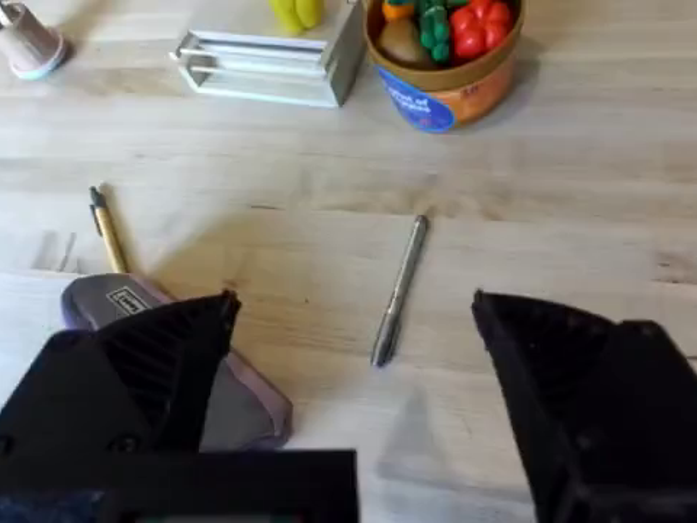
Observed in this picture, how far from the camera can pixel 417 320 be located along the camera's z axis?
0.455 m

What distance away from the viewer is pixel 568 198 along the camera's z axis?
0.466m

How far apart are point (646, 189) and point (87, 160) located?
58.6cm

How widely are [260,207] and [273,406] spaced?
0.204 meters

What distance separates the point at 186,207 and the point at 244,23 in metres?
0.204

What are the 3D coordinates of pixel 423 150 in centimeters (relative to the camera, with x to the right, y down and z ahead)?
(7.3, -10.9, 51.8)

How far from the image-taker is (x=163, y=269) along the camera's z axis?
53.6 centimetres

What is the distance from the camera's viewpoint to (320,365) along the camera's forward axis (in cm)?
46.1

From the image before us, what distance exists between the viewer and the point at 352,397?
0.444m

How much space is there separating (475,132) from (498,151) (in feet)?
0.102

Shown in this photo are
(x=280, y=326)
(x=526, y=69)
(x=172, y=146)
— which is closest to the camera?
(x=280, y=326)

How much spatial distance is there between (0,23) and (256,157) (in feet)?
1.295

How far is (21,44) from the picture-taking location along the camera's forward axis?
25.75 inches

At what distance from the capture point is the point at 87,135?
635mm

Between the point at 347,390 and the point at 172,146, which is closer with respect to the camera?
the point at 347,390

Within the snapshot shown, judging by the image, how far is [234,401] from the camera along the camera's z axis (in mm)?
414

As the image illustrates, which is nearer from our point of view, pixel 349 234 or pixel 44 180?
pixel 349 234

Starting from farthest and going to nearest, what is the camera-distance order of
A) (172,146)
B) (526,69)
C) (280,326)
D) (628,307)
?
1. (172,146)
2. (526,69)
3. (280,326)
4. (628,307)

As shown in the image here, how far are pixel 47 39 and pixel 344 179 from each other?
45.4cm

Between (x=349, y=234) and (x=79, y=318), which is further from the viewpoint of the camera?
(x=349, y=234)

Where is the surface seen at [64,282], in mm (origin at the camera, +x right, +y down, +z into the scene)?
(-298, 22, 558)

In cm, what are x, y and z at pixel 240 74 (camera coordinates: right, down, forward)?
(-12.2, -21.1, 59.7)

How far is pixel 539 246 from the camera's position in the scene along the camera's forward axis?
45.5cm
